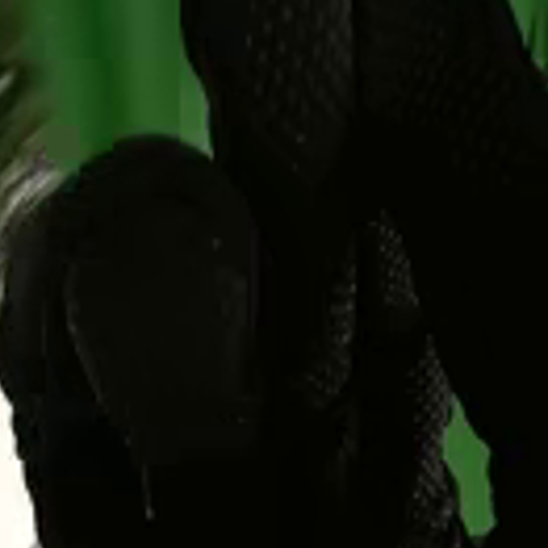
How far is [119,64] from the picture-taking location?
52.99 inches

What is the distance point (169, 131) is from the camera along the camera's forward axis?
4.495 feet

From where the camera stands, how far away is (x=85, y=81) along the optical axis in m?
1.35

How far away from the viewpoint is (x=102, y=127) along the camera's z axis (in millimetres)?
1368

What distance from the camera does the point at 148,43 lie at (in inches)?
52.71

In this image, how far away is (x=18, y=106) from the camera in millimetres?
3220

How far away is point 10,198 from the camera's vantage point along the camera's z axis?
319.5cm
